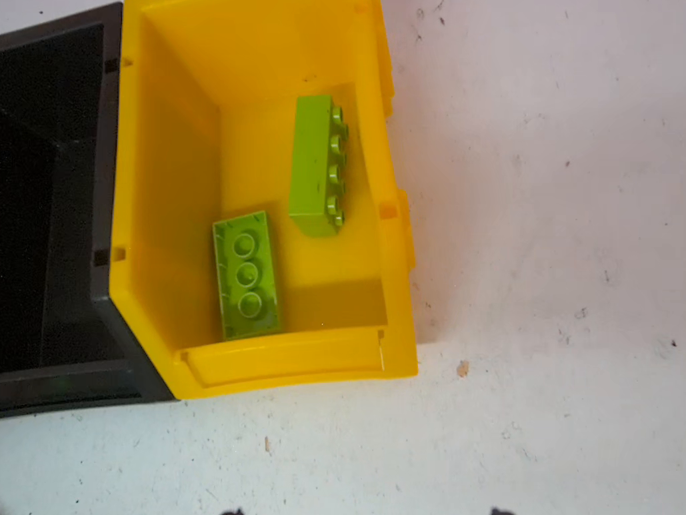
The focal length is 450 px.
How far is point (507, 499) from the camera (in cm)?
21.2
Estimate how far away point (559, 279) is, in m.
0.228
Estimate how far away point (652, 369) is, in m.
0.211
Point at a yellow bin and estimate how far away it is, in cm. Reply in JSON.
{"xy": [253, 38], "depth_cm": 23.3}
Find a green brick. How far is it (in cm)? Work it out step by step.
Pixel: (320, 149)
Edges: (292, 164), (345, 167)
Span in pixels = √((345 − 292)² + (167 − 164)²) = 53 px
Actual span ≈ 2.7 cm
Depth = focal length × actual span / span in pixels = 450 × 2.7 / 53 = 22.9 cm
